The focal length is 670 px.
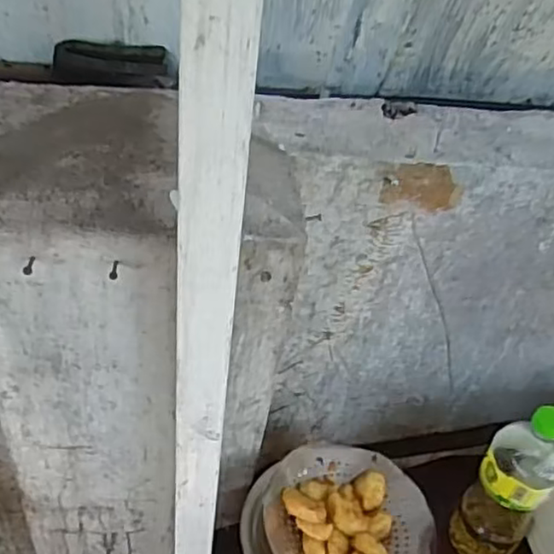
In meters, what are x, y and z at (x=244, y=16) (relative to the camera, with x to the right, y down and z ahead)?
(-0.016, -0.123, 0.321)

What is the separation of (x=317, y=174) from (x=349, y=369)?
276mm

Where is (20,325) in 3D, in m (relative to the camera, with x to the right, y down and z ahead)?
(-0.215, 0.041, 0.548)

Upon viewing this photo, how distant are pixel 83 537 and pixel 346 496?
346mm

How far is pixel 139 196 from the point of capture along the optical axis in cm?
49.6

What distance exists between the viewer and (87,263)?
509 mm

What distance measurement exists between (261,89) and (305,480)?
39.7 cm

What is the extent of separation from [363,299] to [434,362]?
5.71 inches

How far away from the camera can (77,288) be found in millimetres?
527

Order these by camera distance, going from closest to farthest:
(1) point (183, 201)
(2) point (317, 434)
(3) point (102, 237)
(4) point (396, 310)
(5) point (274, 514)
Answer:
(1) point (183, 201), (3) point (102, 237), (5) point (274, 514), (4) point (396, 310), (2) point (317, 434)

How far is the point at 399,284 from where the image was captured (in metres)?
0.707

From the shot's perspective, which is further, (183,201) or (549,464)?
(549,464)

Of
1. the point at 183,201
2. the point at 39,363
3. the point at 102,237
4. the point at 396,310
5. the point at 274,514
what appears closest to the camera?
the point at 183,201

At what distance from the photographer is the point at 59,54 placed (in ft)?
1.958

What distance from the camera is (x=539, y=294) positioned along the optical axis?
0.734 meters

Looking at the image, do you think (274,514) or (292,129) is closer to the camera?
(292,129)

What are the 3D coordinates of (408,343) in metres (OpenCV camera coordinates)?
(0.150, 0.077, 0.769)

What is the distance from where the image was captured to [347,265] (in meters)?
0.679

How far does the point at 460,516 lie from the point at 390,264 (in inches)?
12.42

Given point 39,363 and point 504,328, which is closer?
point 39,363

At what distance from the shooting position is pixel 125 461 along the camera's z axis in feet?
2.311

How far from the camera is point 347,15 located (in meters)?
0.594

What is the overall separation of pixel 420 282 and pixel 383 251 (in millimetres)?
63
